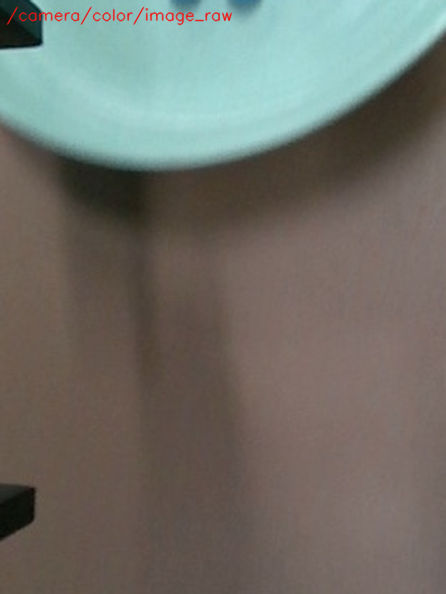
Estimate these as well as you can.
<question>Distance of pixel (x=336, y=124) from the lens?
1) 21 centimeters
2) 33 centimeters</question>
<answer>1</answer>
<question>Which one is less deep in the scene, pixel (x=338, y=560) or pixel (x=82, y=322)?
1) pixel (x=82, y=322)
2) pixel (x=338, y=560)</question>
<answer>2</answer>
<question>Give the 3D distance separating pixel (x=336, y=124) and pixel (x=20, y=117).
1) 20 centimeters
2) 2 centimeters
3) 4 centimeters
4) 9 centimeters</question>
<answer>4</answer>
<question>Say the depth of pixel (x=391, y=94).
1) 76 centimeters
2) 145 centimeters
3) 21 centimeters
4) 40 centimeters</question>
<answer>3</answer>
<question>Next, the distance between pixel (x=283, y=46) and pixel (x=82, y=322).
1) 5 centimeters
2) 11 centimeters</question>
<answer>2</answer>
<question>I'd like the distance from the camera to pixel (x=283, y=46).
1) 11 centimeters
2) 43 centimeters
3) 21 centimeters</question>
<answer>3</answer>
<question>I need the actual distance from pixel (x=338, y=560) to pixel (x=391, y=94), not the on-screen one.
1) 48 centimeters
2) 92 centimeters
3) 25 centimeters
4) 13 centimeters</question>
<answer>4</answer>
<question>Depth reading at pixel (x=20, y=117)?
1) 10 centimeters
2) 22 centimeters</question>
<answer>2</answer>
